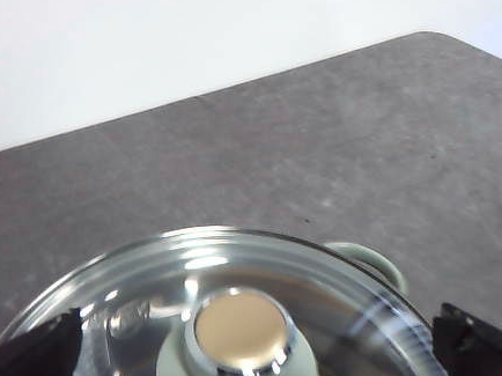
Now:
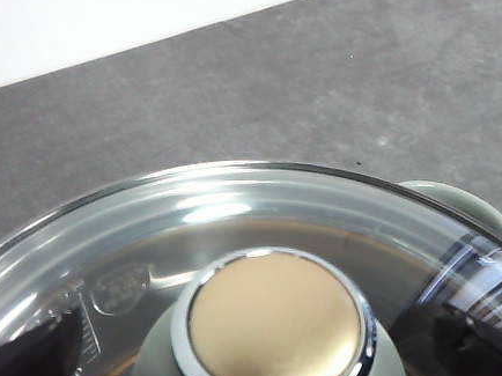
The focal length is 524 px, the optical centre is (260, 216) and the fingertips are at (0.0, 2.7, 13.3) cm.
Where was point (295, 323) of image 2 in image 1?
[254, 331]
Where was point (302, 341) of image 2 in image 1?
[255, 339]
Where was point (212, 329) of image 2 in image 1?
[207, 332]
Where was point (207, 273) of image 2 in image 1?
[204, 302]
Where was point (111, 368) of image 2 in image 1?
[125, 373]
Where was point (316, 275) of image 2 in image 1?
[266, 306]
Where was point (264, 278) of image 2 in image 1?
[237, 306]
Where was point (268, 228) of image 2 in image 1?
[239, 275]
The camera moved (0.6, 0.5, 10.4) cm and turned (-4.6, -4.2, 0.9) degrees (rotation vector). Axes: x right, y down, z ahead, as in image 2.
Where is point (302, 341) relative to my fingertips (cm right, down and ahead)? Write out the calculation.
In image 1: (255, 339)
Lens distortion: small
With the camera's turn undone = (255, 339) rotated by (4.6, 4.2, -0.9) degrees = (295, 295)
Disparity in y = 295 - 341 = -46 px
Pixels from centre = 295 - 216 = 79 px
Depth = (focal length * move down - pixels from centre * move ahead) / disparity = (524 * 0.5 - 79 * 10.4) / (-46) = (262 - 821.6) / (-46) = -559.6 / (-46) = 12.2 cm
Right of the camera = (x - centre x) * depth / focal length = (302 - 260) * 12.2 / 524 = 1.0 cm
Down from the camera = (y - centre y) * depth / focal length = (341 - 216) * 12.2 / 524 = 2.9 cm
From the fingertips = (right, down, depth) - fingertips = (1.0, 2.9, 12.2) - (0.0, 2.7, 13.3) = (1.0, 0.2, -1.1) cm
Between the fingers? yes
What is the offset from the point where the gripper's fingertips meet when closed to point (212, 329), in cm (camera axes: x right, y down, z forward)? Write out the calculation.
In image 1: (207, 332)
Lens distortion: small
With the camera's turn undone = (207, 332) rotated by (4.6, 4.2, -0.9) degrees = (248, 289)
Disparity in y = 289 - 329 = -40 px
Pixels from centre = 289 - 216 = 73 px
Depth = (focal length * move down - pixels from centre * move ahead) / disparity = (524 * 0.5 - 73 * 10.4) / (-40) = (262 - 759.2) / (-40) = -497.2 / (-40) = 12.4 cm
Right of the camera = (x - centre x) * depth / focal length = (212 - 260) * 12.4 / 524 = -1.1 cm
Down from the camera = (y - centre y) * depth / focal length = (329 - 216) * 12.4 / 524 = 2.7 cm
From the fingertips = (right, down, depth) - fingertips = (-1.1, 2.7, 12.4) - (0.0, 2.7, 13.3) = (-1.1, 0.0, -0.9) cm
Between the fingers? yes
